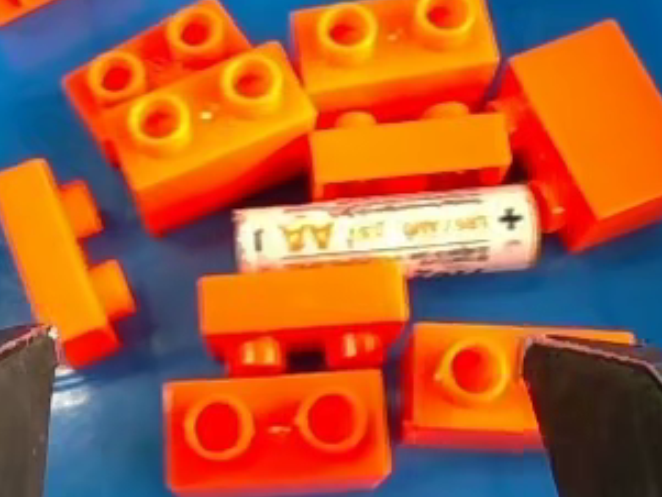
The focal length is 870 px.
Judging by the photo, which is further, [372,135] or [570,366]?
[372,135]

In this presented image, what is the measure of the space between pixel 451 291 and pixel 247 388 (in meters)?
0.042

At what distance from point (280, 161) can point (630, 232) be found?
0.059 metres

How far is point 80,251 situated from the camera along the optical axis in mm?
131

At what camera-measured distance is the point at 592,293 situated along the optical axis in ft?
0.480

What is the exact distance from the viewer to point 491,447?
133 millimetres

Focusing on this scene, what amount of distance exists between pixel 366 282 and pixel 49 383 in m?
0.050

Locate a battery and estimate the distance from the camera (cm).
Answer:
[385, 229], 13.6 cm

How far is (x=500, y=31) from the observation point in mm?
166

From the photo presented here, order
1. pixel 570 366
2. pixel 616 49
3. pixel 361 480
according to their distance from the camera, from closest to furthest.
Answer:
pixel 570 366, pixel 361 480, pixel 616 49

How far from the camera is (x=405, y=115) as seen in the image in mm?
147

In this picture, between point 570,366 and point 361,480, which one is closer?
point 570,366

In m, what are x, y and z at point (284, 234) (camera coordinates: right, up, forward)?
(-0.007, 0.002, 0.134)

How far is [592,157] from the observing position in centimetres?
14.0

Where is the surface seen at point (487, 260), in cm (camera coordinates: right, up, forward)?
(2.4, -0.2, 13.9)

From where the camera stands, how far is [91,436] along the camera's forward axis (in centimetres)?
13.1

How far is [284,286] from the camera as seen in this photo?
12.9 centimetres
